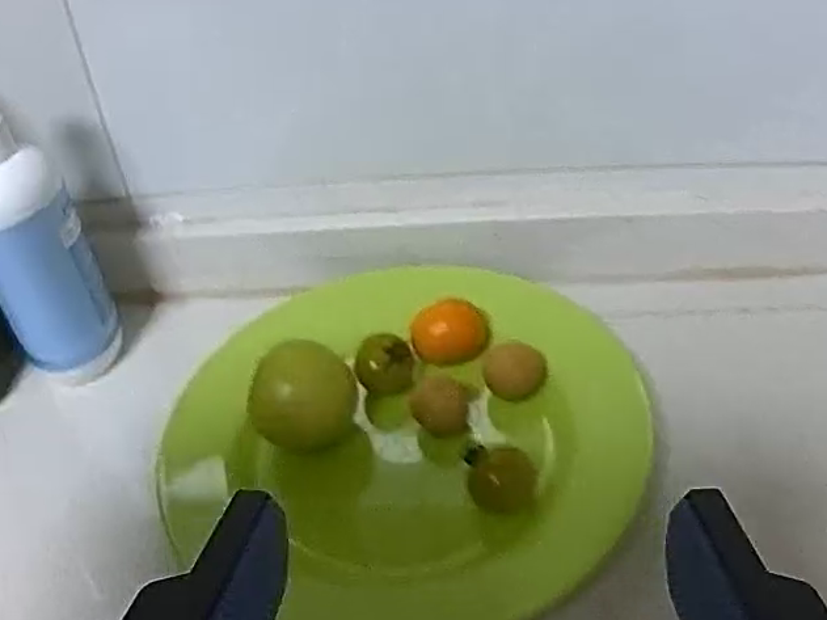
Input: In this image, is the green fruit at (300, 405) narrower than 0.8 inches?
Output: No
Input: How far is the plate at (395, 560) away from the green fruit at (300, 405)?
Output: 3.1 inches
